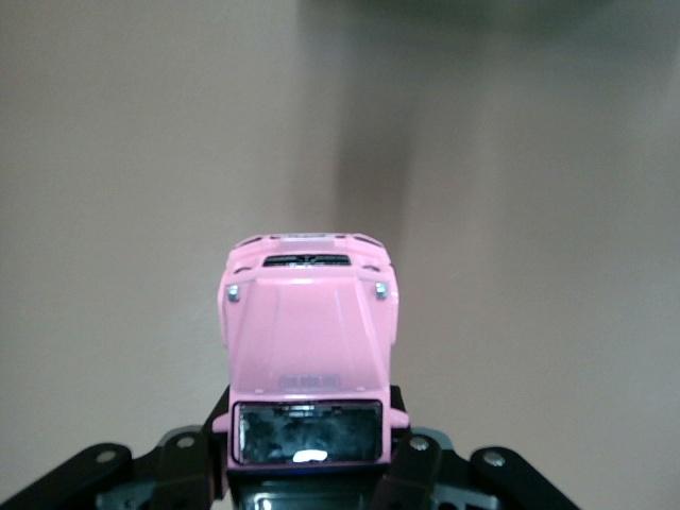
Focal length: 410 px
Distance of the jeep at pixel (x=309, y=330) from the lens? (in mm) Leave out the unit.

117

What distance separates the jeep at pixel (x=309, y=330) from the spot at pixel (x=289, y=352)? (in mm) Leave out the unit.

9

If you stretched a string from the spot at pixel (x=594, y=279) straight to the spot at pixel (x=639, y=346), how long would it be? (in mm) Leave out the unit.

82

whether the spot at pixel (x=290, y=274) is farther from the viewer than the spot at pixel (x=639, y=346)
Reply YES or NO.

NO

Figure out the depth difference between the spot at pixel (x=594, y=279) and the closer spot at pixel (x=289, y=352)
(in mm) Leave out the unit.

243

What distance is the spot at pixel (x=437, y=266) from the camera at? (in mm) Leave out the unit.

355

